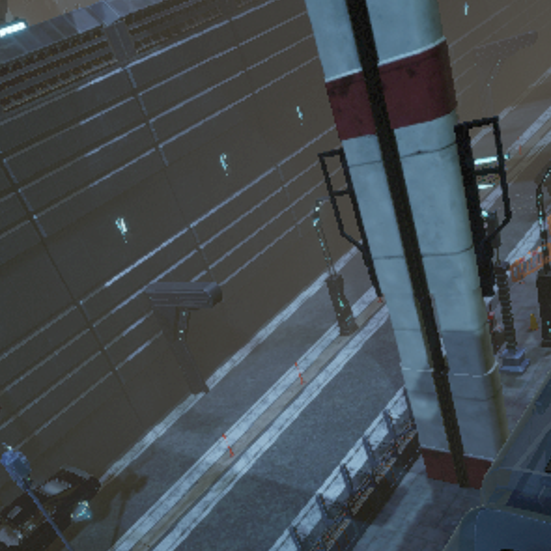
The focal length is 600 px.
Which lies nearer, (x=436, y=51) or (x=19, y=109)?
(x=436, y=51)

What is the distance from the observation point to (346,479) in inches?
618

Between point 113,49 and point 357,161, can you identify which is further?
point 113,49

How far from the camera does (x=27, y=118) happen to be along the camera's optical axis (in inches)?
767

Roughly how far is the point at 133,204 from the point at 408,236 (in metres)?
12.9

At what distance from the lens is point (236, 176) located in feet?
88.1

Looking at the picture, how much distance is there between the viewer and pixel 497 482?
14437mm

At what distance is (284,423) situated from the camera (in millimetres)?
20336

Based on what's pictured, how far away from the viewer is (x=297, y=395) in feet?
71.4

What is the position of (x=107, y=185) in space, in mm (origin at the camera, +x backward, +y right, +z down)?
(-21634, -6023, -3000)

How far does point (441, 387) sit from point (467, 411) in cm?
86

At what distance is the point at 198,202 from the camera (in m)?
25.2

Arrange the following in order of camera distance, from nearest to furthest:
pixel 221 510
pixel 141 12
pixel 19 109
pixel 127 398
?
pixel 221 510 < pixel 19 109 < pixel 127 398 < pixel 141 12

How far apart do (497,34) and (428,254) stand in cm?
3790

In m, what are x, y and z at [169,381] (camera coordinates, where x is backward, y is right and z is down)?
(-23.64, -4.37, 4.39)

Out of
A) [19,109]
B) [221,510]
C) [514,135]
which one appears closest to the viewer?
[221,510]

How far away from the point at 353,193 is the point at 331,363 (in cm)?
1089

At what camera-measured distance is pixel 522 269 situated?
23851 mm

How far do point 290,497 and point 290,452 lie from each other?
6.88ft

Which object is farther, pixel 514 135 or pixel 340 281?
pixel 514 135

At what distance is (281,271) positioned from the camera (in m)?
29.0

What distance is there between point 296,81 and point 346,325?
1197 centimetres

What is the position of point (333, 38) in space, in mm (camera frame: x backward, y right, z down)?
(-11845, 928, -4025)
